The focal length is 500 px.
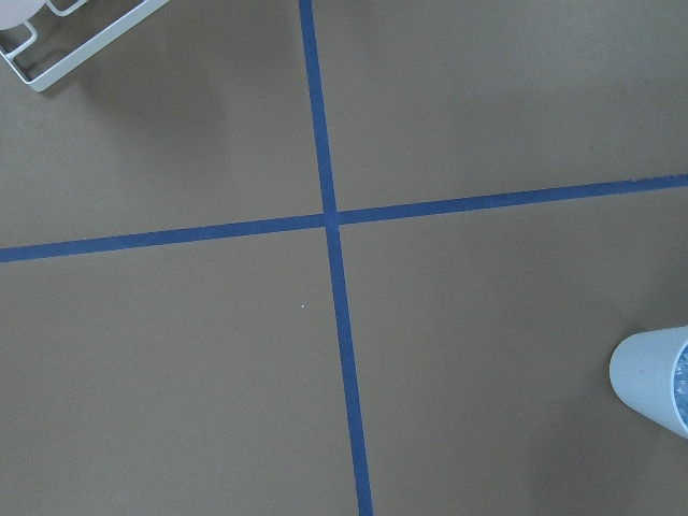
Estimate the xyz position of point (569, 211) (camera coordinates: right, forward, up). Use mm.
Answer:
(170, 379, 38)

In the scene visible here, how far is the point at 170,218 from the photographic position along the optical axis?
1.208 feet

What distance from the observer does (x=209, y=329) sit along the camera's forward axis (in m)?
0.363

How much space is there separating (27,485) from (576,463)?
394 mm

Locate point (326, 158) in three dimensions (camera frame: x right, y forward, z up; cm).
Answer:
(-1.4, 37.6, 7.7)

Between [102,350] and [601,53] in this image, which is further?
[601,53]

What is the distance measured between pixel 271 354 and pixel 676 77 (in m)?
0.380

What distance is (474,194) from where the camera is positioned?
14.86 inches

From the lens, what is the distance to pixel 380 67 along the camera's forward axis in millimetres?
383

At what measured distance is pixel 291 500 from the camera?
0.355 meters

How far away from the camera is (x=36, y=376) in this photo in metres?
0.356

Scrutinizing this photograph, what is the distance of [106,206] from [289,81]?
16.5 cm

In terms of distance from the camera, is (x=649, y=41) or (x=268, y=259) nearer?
(x=268, y=259)

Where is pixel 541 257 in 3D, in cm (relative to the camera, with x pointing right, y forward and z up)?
(14.8, 37.6, 0.3)

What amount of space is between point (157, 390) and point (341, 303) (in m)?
0.146

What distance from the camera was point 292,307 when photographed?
0.366 metres

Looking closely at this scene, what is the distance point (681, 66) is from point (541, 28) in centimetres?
11.5

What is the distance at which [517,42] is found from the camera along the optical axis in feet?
1.275

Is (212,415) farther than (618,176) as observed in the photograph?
No

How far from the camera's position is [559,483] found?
36.3 centimetres

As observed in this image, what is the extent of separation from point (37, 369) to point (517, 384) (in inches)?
13.67
